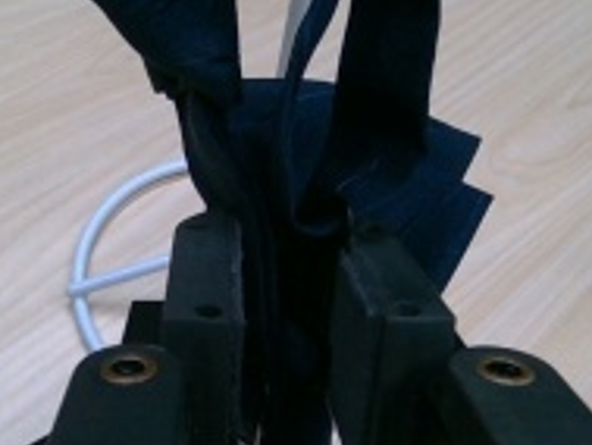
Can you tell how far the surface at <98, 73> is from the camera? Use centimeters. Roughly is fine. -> It's roughly 35 cm from the lens.
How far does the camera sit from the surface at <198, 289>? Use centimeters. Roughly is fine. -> Roughly 9 cm.
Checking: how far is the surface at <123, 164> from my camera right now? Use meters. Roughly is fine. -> It's roughly 0.31 m from the lens.
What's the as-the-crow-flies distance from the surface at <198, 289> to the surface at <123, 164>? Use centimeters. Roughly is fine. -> My estimate is 24 cm.
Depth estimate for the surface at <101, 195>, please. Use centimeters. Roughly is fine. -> I'd say 29 cm.
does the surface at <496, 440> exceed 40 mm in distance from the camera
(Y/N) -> Y
